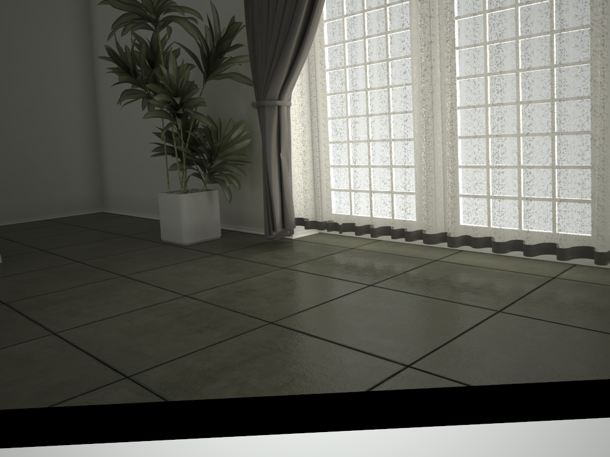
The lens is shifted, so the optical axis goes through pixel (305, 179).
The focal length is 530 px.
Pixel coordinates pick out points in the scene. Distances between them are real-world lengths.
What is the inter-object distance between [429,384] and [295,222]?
202 centimetres

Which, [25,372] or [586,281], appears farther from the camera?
[586,281]

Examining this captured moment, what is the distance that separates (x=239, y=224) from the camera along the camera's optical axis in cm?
413

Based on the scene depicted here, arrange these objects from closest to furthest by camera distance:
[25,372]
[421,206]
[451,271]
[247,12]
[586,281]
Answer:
[25,372] < [586,281] < [451,271] < [421,206] < [247,12]

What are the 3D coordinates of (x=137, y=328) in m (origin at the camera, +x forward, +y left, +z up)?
(2.01, 0.64, -0.57)

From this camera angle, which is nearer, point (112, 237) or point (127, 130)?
point (112, 237)

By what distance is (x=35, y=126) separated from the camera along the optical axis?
5.29 m

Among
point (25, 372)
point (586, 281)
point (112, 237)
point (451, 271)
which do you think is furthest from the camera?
point (112, 237)

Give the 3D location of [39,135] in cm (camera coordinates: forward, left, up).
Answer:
(532, 269, 44)

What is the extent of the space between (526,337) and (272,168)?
6.29 feet

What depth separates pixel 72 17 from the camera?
5536 millimetres

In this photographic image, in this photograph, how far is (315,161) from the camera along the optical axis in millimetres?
3411

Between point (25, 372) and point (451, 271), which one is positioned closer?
point (25, 372)

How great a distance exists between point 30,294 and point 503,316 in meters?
2.16

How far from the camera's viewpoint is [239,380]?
1532 millimetres

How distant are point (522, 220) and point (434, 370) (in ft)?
4.12

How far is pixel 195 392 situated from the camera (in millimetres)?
1472

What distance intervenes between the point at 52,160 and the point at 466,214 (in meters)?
4.38

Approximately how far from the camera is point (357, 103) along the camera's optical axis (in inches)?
122

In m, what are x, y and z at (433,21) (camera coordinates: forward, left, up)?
(2.70, -0.66, 0.81)

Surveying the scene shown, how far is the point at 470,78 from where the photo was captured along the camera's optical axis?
8.69 feet

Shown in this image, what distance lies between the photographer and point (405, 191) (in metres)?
2.90

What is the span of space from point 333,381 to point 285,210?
1.91m
